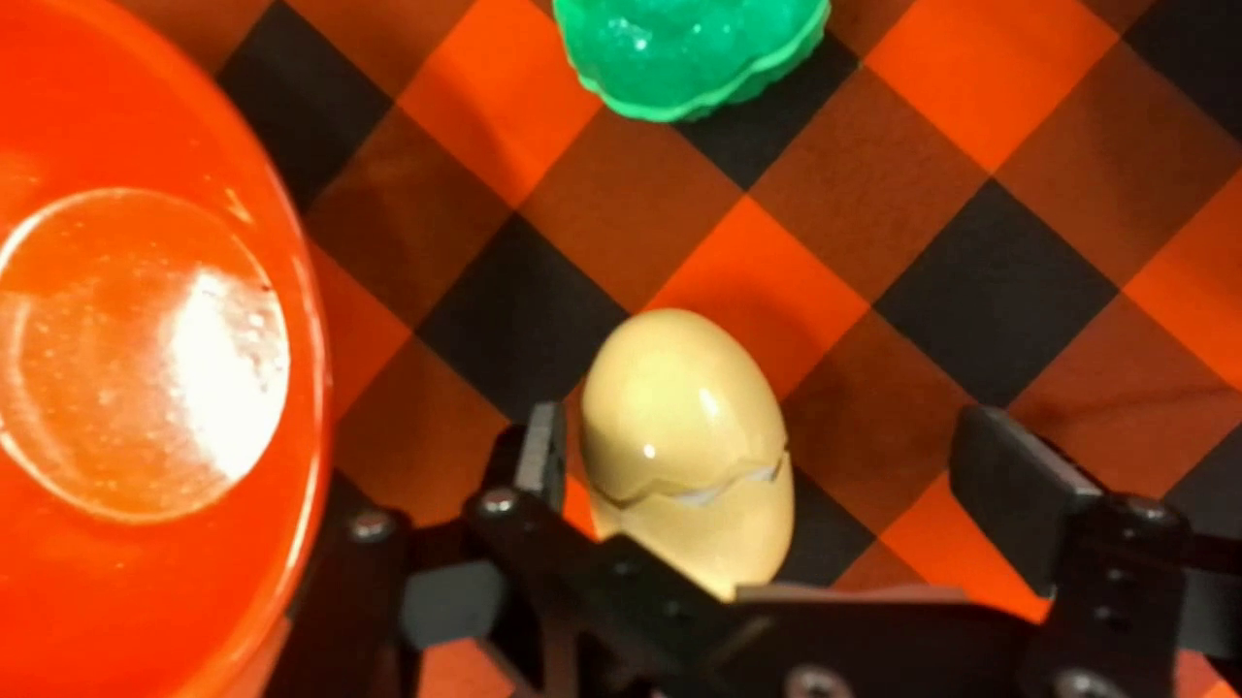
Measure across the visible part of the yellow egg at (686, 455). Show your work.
Real size ≈ 4.2 cm
Edge pixels: (585, 470), (787, 441)
Apparent size = √((787 − 585)² + (470 − 441)²) = 204 px
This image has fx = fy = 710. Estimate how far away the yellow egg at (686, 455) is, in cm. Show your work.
Depth = focal length × real size ÷ apparent size = 710 × 4.2 ÷ 204 = 14.6 cm
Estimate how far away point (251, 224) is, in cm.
17.3
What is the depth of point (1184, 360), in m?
0.163
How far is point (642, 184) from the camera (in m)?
0.171
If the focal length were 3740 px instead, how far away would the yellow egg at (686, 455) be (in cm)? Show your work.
Depth = focal length × real size ÷ apparent size = 3740 × 4.2 ÷ 204 = 77.0 cm
